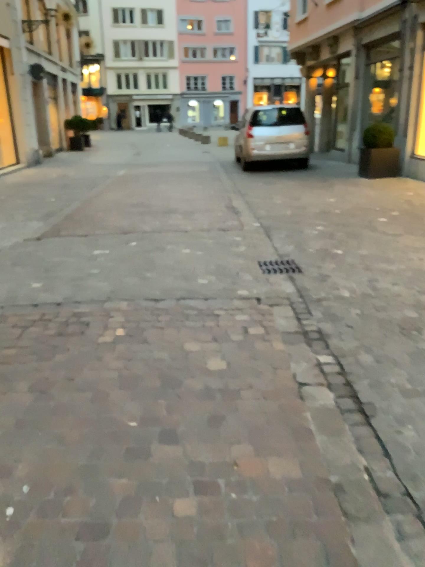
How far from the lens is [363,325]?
3090mm

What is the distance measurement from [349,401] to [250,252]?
2685 millimetres

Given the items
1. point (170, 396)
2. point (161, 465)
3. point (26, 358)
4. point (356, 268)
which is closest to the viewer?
point (161, 465)

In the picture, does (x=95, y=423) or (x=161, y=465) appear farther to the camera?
(x=95, y=423)

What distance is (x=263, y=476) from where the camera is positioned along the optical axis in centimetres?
183

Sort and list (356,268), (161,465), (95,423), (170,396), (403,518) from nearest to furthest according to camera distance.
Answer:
(403,518) → (161,465) → (95,423) → (170,396) → (356,268)

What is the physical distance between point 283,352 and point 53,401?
1297mm

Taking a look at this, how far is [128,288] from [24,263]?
147cm

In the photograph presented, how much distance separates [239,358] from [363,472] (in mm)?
1020

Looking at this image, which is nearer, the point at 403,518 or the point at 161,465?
the point at 403,518

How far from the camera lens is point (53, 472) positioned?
1.87 m

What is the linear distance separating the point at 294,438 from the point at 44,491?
3.35 feet

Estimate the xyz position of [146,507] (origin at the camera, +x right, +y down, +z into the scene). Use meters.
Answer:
(-0.23, 0.82, 1.68)

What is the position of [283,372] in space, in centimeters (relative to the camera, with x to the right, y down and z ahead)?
(39, 51, 258)

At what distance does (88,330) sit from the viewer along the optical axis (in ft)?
10.3

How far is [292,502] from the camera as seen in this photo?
170 centimetres

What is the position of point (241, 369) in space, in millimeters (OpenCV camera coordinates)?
(163, 508, 2604)

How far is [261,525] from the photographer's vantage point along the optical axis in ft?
5.26

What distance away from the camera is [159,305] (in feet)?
11.5

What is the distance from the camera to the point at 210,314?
3332 millimetres

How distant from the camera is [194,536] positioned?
61.5 inches

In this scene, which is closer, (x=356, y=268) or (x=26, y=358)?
(x=26, y=358)

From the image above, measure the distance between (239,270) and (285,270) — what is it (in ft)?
1.37
